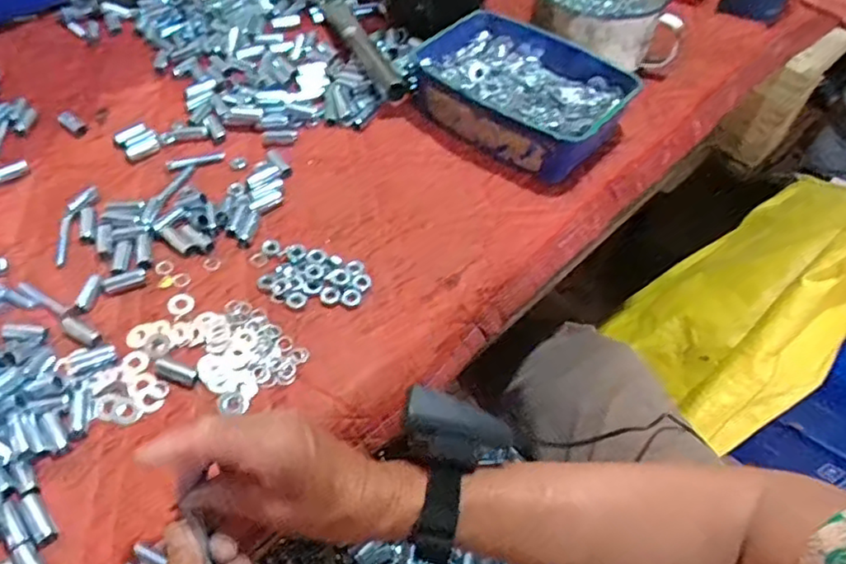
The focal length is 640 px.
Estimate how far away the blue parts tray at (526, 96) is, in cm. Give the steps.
Endpoints: (419, 46), (610, 140)
Physical size ≈ 22.1 cm
Size in the image = sqrt((610 - 419)^2 + (140 - 46)^2) = 213 px
Depth = focal length * physical size / size in the image = 640 * 22.1 / 213 = 66.4 cm
